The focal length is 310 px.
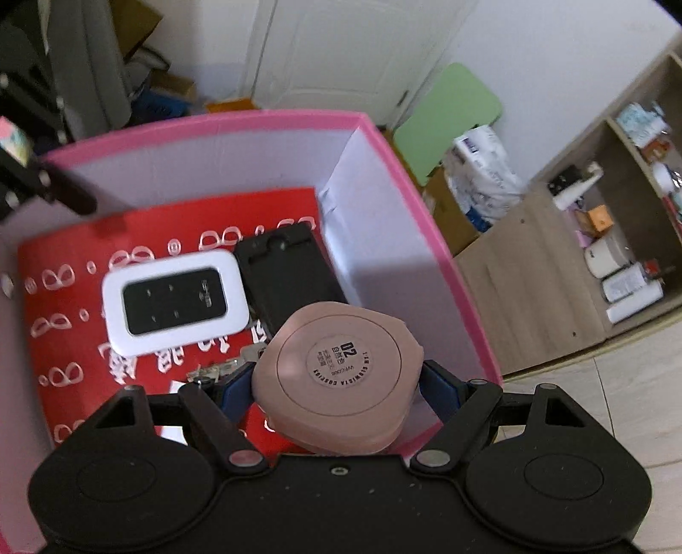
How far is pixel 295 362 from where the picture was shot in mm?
131

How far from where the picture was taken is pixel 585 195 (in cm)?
71.2

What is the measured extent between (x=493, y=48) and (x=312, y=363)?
1.508m

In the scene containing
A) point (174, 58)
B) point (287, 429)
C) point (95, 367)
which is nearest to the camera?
point (287, 429)

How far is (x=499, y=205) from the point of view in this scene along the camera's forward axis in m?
0.985

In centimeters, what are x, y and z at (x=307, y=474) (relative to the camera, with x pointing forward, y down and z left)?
(5.4, 3.4, 0.6)

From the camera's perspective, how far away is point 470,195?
109.0cm

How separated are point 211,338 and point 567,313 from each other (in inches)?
34.40

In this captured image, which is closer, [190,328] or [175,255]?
[190,328]

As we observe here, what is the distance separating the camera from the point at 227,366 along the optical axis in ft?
0.653

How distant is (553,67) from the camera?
0.746 m

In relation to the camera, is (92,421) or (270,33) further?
(270,33)

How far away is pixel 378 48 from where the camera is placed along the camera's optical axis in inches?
41.10

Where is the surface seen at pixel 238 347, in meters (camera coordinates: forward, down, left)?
(0.210, 0.037, 0.068)

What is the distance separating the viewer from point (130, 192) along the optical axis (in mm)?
176

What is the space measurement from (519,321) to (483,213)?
439 millimetres

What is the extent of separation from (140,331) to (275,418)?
0.118 metres

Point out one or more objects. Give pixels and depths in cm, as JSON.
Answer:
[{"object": "pink case", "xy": [336, 375], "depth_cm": 12.7}]
